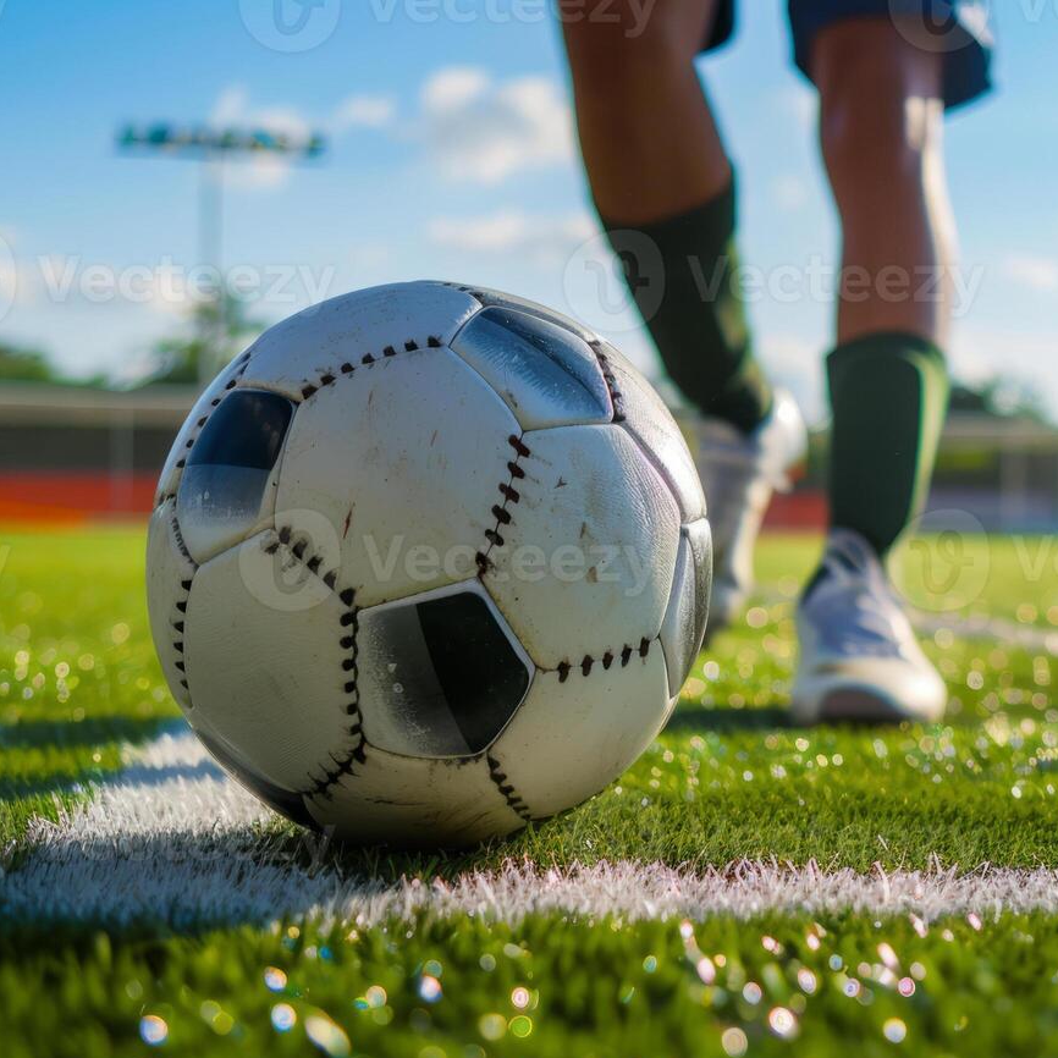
**Any idea how wide the soccer ball is? Give it in mm. Roughly is fine. Leave out the unit.**
245

**Estimate depth: the soccer ball. Give it in mm. Roughly is fine. Leave out the unit.**
746

